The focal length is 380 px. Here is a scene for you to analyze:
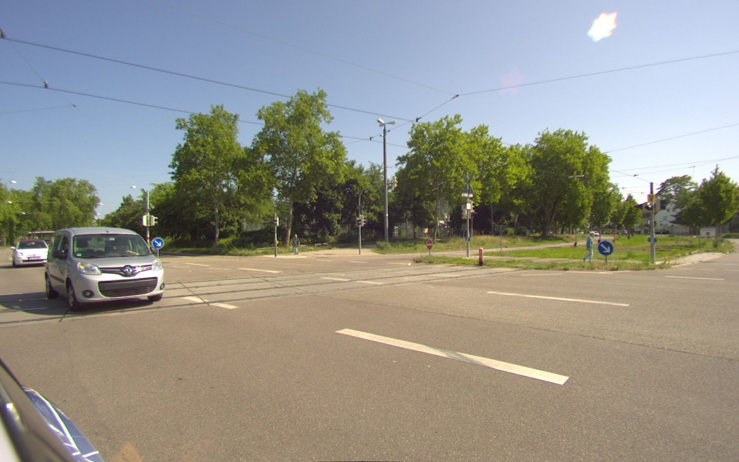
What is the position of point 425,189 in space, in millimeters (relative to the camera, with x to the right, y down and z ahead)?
(7349, -4650, 45450)

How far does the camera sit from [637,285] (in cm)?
1030

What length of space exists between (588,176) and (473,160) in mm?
21221

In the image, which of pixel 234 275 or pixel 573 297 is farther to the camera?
pixel 234 275

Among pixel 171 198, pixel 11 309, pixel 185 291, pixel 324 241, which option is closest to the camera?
pixel 11 309

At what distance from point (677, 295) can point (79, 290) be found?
42.8ft

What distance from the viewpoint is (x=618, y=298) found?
8151mm

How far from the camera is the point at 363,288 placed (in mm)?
10394

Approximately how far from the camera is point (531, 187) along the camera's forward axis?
53526 millimetres

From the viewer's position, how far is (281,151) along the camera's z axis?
35.1 meters

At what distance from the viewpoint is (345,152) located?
37.6 m

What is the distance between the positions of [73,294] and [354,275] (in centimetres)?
836

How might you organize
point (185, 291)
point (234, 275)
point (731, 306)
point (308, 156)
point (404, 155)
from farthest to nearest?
point (404, 155) → point (308, 156) → point (234, 275) → point (185, 291) → point (731, 306)

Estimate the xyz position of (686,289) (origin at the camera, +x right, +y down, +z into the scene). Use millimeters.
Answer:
(7954, 1438, 9462)

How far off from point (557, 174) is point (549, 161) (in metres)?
2.74

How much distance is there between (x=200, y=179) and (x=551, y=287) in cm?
3310

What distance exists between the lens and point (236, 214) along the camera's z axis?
153 feet

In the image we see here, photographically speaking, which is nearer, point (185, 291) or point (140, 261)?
point (140, 261)

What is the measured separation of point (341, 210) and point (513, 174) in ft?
68.8

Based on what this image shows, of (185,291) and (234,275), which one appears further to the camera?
(234,275)

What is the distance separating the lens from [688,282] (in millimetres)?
10872

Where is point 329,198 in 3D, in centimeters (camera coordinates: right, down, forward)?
(-374, -334, 4192)

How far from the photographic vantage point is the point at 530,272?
46.8 feet
